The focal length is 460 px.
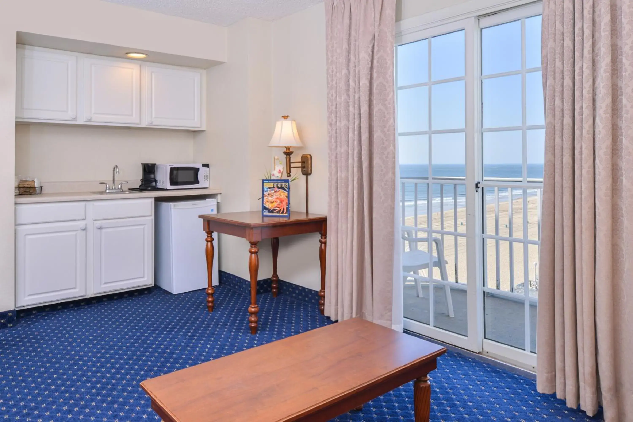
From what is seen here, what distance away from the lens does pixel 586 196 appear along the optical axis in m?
1.94

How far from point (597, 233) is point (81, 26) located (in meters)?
3.64

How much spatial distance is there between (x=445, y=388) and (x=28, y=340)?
2598 mm

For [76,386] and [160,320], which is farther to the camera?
[160,320]

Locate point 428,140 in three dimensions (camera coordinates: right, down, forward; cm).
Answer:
(71, -45, 288)

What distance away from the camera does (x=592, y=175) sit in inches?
76.0

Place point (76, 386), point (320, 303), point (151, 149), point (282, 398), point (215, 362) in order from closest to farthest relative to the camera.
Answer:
point (282, 398) < point (215, 362) < point (76, 386) < point (320, 303) < point (151, 149)

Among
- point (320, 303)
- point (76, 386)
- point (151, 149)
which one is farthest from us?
point (151, 149)

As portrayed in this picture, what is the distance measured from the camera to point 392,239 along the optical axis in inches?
114

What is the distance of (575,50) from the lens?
1974 millimetres

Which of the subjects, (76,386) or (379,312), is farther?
(379,312)

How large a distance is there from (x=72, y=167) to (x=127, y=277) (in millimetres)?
1127

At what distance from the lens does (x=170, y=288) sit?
405 centimetres

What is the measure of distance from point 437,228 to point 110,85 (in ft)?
9.75

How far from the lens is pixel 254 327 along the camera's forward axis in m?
3.06

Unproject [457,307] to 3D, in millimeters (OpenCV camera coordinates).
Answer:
(870, 595, 2811)

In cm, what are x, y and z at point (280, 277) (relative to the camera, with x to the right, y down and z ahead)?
(-32, 60, 409)

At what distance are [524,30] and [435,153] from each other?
82cm

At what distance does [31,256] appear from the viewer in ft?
11.0

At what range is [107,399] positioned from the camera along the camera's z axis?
2182 millimetres

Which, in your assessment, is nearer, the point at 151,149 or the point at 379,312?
the point at 379,312

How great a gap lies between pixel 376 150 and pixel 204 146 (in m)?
2.26

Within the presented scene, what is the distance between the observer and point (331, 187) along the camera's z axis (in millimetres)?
3248
